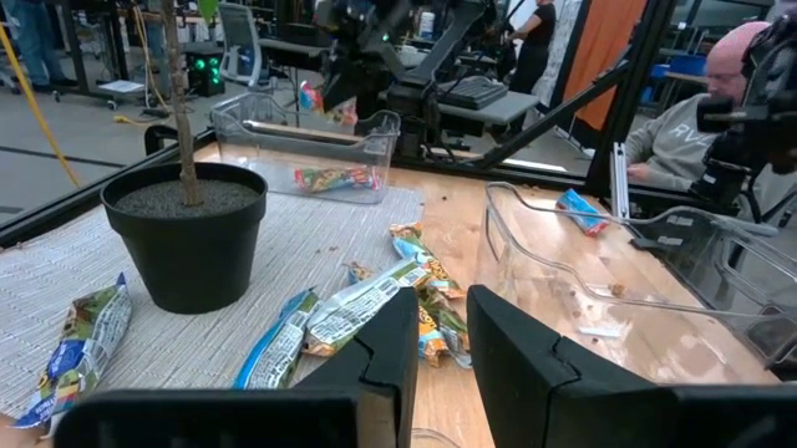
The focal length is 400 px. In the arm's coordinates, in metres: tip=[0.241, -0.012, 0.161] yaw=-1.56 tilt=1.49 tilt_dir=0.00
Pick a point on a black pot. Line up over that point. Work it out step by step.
Black pot: at (192, 253)
Going straight down, the gripper lands: below the image
Error right in the image ≈ -0.153 m
Error up in the image ≈ 0.172 m
Image right, in the arm's axes = (cos(yaw), sin(yaw)) = (cos(-1.56), sin(-1.56)) = (0.011, -1.000)
Image up, in the arm's axes = (-sin(yaw), cos(yaw)) = (1.000, 0.011)
Move = error right × image right + error up × image up = -0.153 × (0.011, -1.000) + 0.172 × (1.000, 0.011) = (0.170, 0.155) m
New position = tip + move = (0.241, -0.012) + (0.170, 0.155) = (0.411, 0.143) m
Distance to move = √(0.170² + 0.155²) = 0.230 m
Lined up to begin with (within 0.02 m)? 0.230 ≥ 0.02, so no
